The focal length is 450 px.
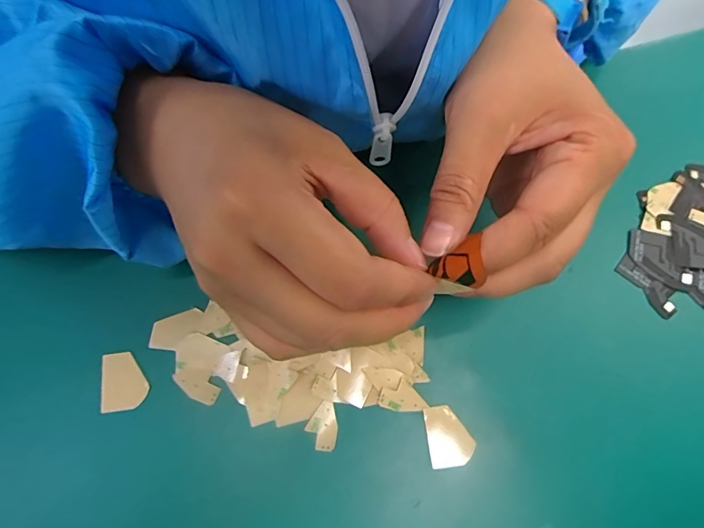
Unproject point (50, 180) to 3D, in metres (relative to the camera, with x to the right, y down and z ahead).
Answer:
(-0.130, -0.036, 0.193)

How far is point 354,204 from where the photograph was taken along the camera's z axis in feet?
0.561

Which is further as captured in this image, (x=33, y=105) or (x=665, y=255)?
(x=665, y=255)

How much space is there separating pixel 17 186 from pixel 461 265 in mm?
181

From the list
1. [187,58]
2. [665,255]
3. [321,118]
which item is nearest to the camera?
[187,58]

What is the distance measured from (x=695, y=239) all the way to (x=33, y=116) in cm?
33.4

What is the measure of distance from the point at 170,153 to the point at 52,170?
0.200 feet

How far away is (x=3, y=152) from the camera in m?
0.169

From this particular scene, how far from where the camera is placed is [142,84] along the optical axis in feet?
0.602

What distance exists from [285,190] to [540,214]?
0.315 feet

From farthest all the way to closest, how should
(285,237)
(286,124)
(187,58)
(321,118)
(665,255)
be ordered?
1. (665,255)
2. (321,118)
3. (187,58)
4. (286,124)
5. (285,237)

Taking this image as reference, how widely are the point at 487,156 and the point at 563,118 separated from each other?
3.1 centimetres

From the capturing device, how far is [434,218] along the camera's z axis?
0.592 ft

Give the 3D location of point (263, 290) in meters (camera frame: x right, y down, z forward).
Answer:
(-0.029, 0.009, 0.148)

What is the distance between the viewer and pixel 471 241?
159mm

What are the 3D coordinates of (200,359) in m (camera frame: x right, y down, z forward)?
(-0.080, 0.051, 0.237)

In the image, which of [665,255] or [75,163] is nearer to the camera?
[75,163]

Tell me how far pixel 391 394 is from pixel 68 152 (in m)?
0.186

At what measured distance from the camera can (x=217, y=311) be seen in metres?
0.244

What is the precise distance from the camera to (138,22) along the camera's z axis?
173 mm

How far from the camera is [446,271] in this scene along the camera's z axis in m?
0.169

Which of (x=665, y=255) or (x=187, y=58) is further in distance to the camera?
(x=665, y=255)

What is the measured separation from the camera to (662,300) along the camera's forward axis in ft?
0.836
